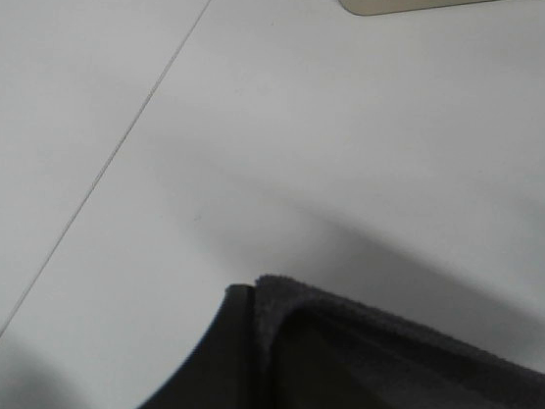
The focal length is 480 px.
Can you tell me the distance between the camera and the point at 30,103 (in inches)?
22.42

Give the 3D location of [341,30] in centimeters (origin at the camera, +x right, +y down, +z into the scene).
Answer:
(7.3, -18.3, 51.1)

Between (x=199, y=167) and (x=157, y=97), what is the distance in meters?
0.102

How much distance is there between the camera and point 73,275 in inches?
19.63

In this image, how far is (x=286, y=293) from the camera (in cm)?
11.1

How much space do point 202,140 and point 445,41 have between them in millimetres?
263

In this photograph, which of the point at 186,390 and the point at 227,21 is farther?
the point at 227,21

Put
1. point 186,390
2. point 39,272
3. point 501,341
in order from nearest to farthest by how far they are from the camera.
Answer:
1. point 186,390
2. point 501,341
3. point 39,272

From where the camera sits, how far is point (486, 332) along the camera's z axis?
409mm

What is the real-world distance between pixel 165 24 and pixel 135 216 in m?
0.232

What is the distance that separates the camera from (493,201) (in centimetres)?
43.5

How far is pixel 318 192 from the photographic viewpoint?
1.539 ft

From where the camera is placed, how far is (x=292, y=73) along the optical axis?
509 millimetres

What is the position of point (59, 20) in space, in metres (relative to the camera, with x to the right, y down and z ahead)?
(-0.266, -0.230, 0.595)

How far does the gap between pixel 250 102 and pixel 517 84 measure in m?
0.255

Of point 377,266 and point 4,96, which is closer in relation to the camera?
point 377,266

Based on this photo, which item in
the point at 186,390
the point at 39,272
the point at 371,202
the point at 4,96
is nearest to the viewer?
the point at 186,390

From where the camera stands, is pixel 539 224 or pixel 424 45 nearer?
pixel 539 224

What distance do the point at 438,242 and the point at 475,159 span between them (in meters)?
0.085

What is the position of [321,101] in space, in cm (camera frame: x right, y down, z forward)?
(4.9, -10.5, 49.4)

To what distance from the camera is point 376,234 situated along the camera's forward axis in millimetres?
447

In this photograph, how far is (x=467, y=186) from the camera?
44.3 cm

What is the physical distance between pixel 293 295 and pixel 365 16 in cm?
46.6
